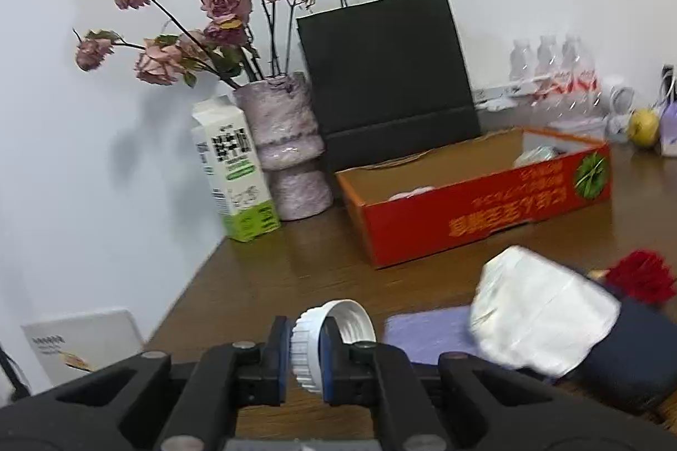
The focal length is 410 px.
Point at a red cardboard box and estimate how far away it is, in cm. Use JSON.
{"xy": [480, 196], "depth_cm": 40.4}
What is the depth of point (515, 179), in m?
0.400
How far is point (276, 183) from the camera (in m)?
0.689
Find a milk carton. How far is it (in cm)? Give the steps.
Pixel: (225, 143)
Edges: (208, 176), (258, 160)
Apparent span = sqrt((258 - 208)^2 + (176 - 160)^2) = 52 px
Physical span: about 8.4 cm
Depth = focal length * physical span / apparent span = 410 * 8.4 / 52 = 66.2 cm
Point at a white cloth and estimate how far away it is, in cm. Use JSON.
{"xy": [539, 315], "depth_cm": 21.2}
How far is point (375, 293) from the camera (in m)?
0.385
